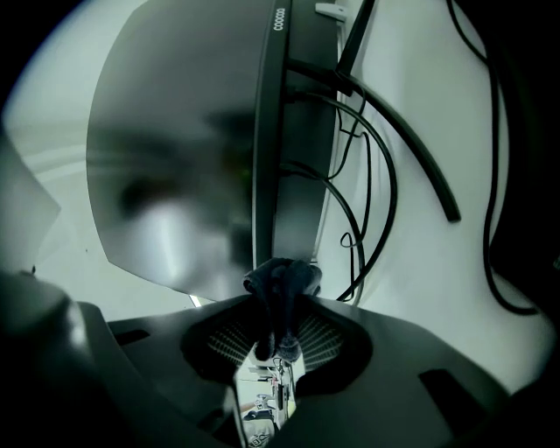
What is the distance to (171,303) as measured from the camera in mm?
2474
